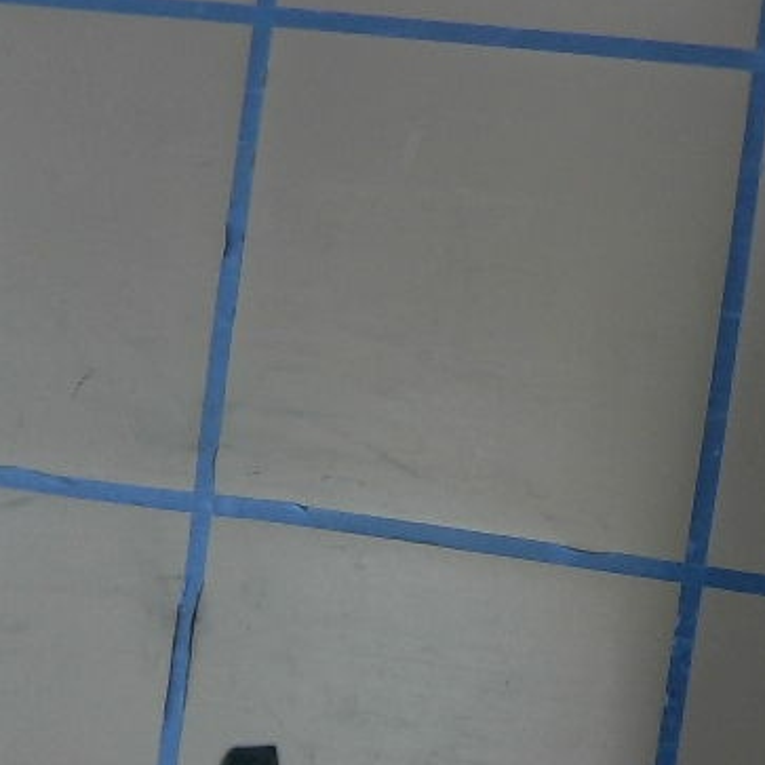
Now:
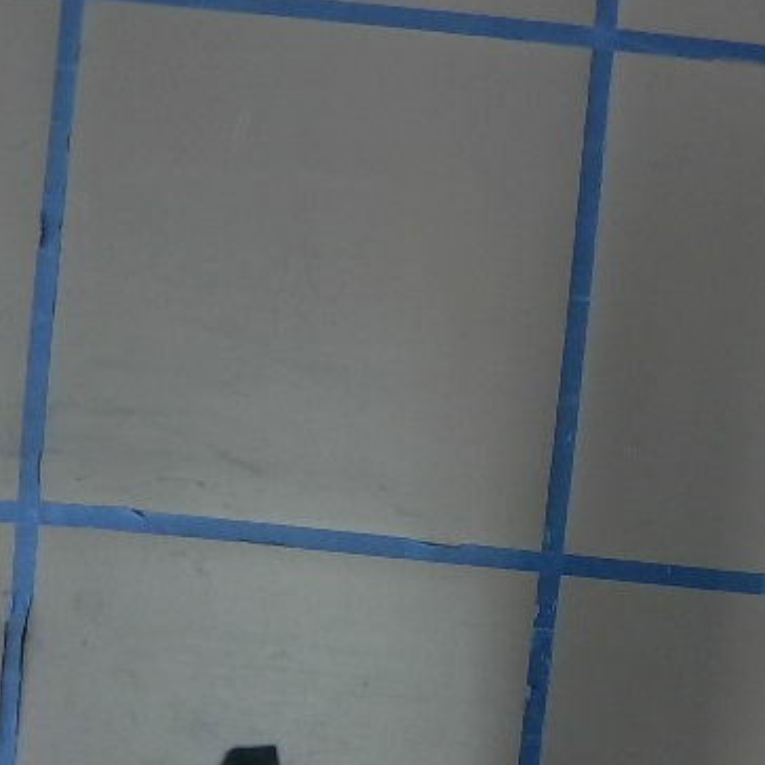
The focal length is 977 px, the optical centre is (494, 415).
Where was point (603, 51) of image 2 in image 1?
[763, 74]
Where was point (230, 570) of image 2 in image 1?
[385, 565]
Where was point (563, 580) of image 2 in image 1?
[705, 591]
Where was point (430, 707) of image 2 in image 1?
[571, 708]
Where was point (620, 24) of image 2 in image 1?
out of view
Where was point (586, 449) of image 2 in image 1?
[733, 464]
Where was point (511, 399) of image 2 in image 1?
[660, 412]
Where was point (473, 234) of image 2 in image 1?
[628, 252]
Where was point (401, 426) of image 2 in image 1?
[552, 435]
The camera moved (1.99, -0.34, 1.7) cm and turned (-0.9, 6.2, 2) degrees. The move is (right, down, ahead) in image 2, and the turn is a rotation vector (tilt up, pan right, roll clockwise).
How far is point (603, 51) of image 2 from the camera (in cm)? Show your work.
In image 1: (763, 74)
Lens distortion: small
Corrected for the turn = (763, 74) rotated by (0.9, -6.2, -2) degrees = (641, 57)
Parallax in x = 641 − 603 = 38 px
Pixels from centre = 641 − 494 = 147 px
Depth = (focal length × move right − pixels from centre × move ahead) / parallax = (977 × 1.99 − 147 × 1.7) / 38 = (1944.23 − 249.9) / 38 = 1694.33 / 38 = 44.6 cm
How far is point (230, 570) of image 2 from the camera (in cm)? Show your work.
In image 1: (385, 565)
Lens distortion: small
Corrected for the turn = (385, 565) rotated by (0.9, -6.2, -2) degrees = (282, 557)
Parallax in x = 282 − 230 = 52 px
Pixels from centre = 282 − 494 = -212 px
Depth = (focal length × move right − pixels from centre × move ahead) / parallax = (977 × 1.99 − (-212) × 1.7) / 52 = (1944.23 − (-360.4)) / 52 = 2304.63 / 52 = 44.3 cm
